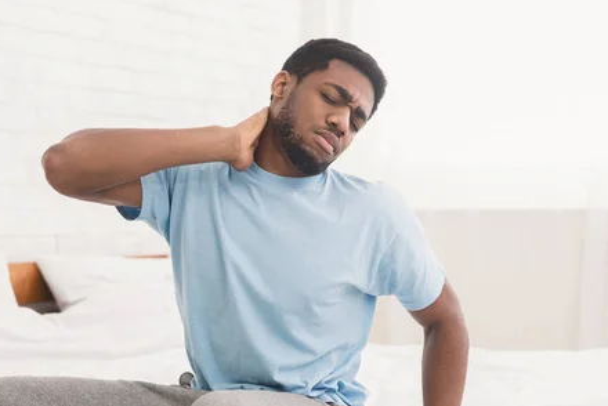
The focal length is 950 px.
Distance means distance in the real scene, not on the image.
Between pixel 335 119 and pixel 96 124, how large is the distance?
1.80 metres

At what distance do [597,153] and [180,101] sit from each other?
1.46m

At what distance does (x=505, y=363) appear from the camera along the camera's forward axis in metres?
2.37

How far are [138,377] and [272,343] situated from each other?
2.64 feet

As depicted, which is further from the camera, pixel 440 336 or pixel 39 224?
pixel 39 224

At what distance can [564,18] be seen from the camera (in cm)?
323

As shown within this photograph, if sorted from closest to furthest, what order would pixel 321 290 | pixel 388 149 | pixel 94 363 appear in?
pixel 321 290, pixel 94 363, pixel 388 149

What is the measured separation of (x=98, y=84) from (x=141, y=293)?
799 millimetres

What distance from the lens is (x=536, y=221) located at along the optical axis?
331 centimetres

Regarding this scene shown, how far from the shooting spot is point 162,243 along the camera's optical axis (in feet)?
11.2

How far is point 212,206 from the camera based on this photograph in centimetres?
156

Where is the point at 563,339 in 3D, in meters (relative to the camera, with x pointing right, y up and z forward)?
(0.88, -0.46, 3.27)

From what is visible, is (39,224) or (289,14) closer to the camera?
(39,224)

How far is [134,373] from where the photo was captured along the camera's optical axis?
225 centimetres

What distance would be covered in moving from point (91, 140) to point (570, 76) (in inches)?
83.8

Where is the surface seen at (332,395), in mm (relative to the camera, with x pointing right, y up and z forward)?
(46, -316, 1554)

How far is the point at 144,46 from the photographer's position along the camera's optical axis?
335 cm

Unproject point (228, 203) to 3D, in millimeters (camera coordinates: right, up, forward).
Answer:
(-124, -1, 1556)

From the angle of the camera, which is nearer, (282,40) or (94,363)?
(94,363)

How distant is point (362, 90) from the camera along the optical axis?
160 cm

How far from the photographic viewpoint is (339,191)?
5.26 ft

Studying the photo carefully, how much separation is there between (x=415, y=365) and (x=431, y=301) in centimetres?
89

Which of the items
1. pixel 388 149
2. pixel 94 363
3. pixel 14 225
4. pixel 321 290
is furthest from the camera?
pixel 388 149
